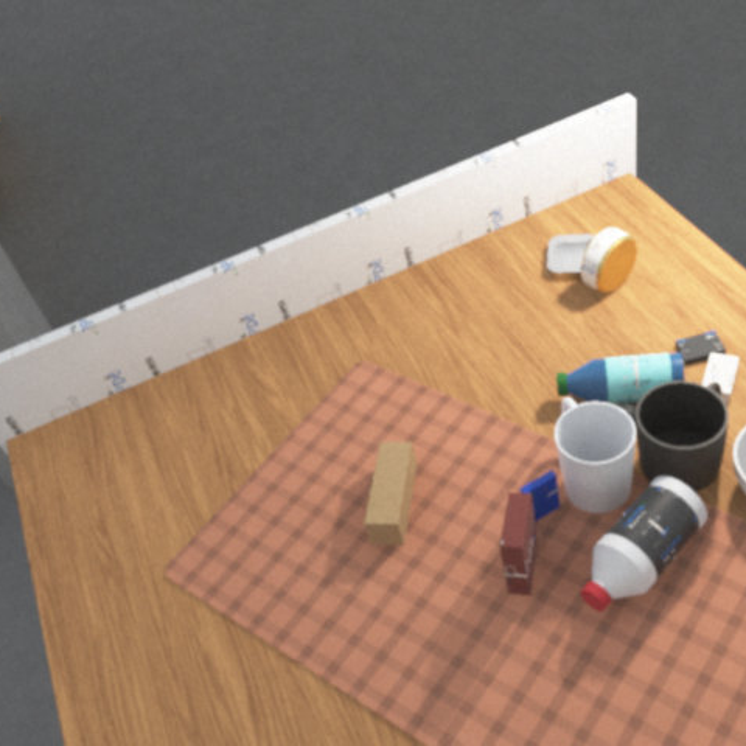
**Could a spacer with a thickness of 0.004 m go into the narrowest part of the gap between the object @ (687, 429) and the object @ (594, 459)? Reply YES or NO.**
YES.

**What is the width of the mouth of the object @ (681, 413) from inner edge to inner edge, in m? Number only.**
0.093

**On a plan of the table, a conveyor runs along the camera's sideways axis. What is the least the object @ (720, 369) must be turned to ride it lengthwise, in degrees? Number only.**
66

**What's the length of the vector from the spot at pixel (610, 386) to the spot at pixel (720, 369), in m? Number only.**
0.145

